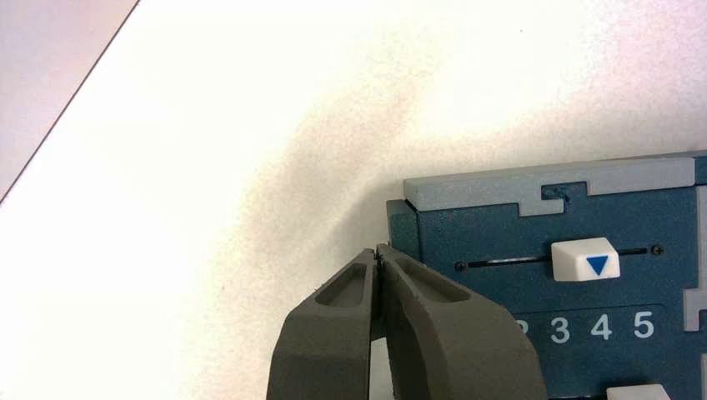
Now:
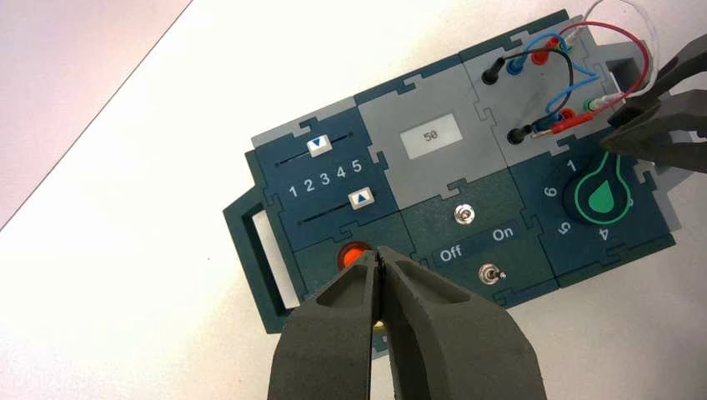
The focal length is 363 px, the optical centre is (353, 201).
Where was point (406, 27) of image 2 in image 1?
out of view
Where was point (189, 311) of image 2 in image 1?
out of view
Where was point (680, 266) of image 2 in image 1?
out of view
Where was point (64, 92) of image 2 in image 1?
out of view
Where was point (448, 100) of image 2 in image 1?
out of view
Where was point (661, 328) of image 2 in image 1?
out of view
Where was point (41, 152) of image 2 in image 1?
out of view
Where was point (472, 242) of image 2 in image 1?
out of view
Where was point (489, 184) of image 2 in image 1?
out of view
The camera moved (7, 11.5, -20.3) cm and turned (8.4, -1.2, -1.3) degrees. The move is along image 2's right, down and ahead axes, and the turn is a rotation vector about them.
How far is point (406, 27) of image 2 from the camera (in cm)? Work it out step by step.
In image 1: out of view, so can't triangulate
Estimated depth ≈ 41.2 cm
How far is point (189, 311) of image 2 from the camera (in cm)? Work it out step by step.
In image 1: out of view, so can't triangulate
Estimated depth ≈ 41.3 cm
